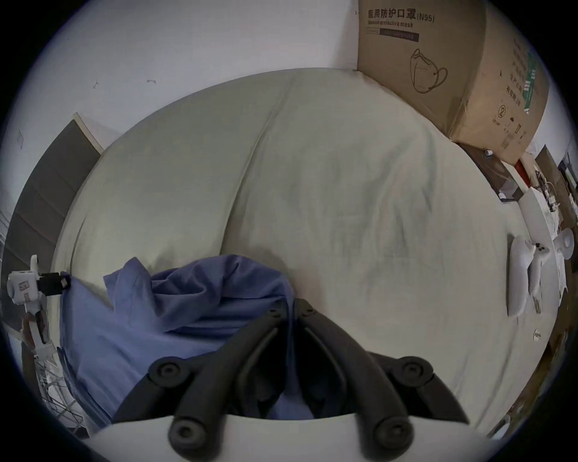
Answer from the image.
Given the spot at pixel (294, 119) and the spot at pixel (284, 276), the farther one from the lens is the spot at pixel (294, 119).
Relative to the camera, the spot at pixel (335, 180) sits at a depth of 17.5 centimeters.
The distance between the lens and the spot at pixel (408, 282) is 12.0 centimeters.
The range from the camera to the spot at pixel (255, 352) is 5.6 centimeters.
